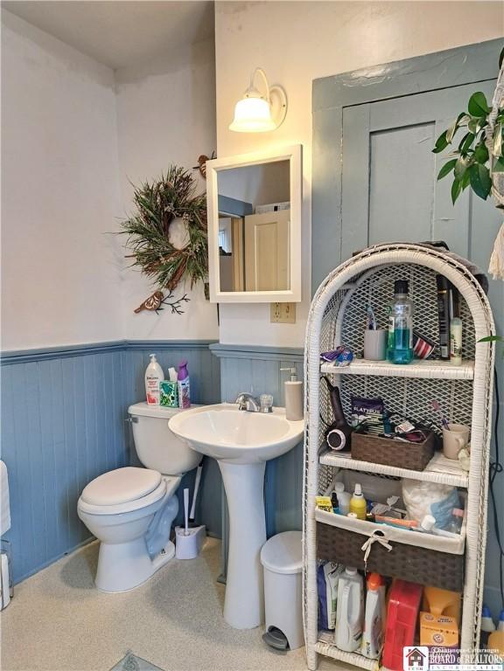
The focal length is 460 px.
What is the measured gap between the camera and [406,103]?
1.60 meters

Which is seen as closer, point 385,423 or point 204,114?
point 385,423

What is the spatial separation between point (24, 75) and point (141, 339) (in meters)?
1.37

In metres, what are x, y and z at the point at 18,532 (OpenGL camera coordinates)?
(-1.05, -0.89, -2.08)

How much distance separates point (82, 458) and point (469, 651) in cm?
186

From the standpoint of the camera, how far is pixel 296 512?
1933mm

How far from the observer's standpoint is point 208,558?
2.28 meters

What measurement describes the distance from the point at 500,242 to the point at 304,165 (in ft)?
3.13

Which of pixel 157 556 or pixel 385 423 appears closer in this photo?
pixel 385 423

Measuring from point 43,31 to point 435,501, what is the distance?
2.59m

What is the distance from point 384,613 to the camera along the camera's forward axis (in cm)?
152

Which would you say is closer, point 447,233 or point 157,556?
point 447,233

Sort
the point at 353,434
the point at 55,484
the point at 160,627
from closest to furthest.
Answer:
the point at 353,434 → the point at 160,627 → the point at 55,484

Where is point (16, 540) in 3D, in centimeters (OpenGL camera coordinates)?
(-105, -92, -207)

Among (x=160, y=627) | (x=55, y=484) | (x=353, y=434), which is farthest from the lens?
(x=55, y=484)

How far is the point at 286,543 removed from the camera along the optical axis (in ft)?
5.93

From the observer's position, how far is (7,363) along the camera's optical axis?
6.63 feet

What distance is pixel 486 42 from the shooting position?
4.86 ft

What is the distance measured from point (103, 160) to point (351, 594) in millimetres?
2350

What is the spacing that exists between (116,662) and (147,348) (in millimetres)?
1445

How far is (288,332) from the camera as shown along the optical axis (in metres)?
1.91

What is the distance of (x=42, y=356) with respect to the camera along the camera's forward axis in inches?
85.4

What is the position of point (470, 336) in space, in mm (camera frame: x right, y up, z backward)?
(717, -4, -1519)
